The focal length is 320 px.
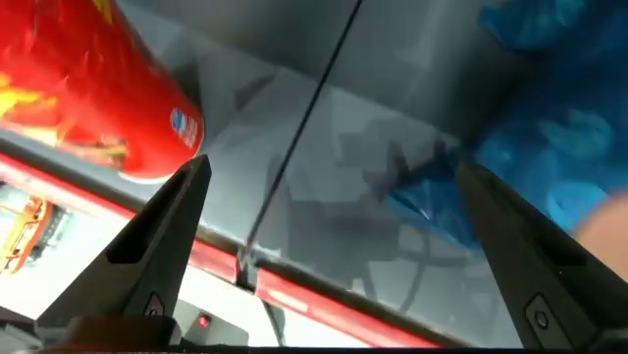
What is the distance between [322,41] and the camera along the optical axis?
24.3 centimetres

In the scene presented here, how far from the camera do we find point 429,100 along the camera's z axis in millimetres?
234

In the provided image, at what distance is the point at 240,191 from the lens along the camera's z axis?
21.6 centimetres

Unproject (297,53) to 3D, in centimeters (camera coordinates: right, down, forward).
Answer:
(-1.2, -9.4, 24.1)

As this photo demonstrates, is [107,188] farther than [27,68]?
Yes

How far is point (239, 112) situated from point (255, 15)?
8.2 centimetres

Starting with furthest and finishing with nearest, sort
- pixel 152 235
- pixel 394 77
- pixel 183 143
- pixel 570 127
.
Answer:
1. pixel 394 77
2. pixel 183 143
3. pixel 570 127
4. pixel 152 235

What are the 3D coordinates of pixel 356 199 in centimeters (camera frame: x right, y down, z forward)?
(2.9, 1.3, 21.6)

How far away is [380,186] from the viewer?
21.8 cm

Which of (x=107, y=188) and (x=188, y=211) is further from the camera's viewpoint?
(x=107, y=188)

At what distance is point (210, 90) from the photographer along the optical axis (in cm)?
23.2

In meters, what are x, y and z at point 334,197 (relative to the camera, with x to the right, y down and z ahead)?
(0.013, 0.012, 0.216)

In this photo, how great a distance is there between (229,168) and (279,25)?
0.118 m

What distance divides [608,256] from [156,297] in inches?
6.86

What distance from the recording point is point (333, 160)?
0.221 m

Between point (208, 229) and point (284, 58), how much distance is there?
0.441 ft

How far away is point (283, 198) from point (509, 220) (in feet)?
0.477

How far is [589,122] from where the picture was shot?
0.419 ft

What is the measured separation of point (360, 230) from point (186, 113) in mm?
130

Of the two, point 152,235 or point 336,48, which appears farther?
point 336,48

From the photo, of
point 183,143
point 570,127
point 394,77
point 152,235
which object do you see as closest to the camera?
point 152,235

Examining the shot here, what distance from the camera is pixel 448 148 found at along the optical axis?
225 mm

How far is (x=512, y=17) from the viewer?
0.230m
